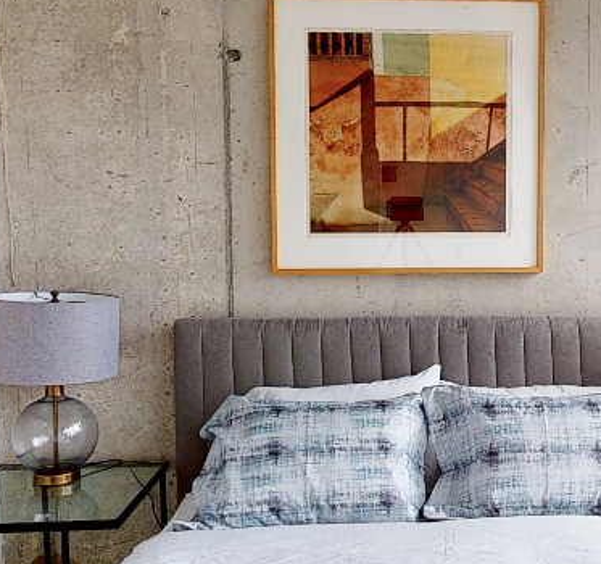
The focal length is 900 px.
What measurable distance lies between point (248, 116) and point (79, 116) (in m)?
0.59

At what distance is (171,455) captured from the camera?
3.35 m

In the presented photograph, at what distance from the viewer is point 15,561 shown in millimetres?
3402

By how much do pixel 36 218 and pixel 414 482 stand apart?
1590 millimetres

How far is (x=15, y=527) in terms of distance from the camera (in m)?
2.77

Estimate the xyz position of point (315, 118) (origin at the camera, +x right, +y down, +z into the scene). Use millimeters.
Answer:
(51, -577, 3155)

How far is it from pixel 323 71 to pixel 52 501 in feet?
5.42

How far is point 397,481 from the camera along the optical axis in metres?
2.74

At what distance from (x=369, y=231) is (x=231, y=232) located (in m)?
0.49

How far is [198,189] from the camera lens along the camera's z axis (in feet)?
10.6

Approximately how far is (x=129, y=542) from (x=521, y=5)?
2.36m

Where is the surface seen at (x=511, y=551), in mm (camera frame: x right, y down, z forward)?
(549, 697, 2370)

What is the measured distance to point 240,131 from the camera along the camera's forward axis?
3.19 m

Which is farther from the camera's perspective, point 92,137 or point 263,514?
point 92,137

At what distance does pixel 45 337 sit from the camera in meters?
2.87

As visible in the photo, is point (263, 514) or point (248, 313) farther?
point (248, 313)

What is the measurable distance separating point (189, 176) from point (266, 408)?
880 millimetres

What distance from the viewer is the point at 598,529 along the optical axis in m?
2.49

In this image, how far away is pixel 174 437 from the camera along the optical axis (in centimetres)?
332

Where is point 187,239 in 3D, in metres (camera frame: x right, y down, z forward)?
(-0.40, -0.15, 3.25)
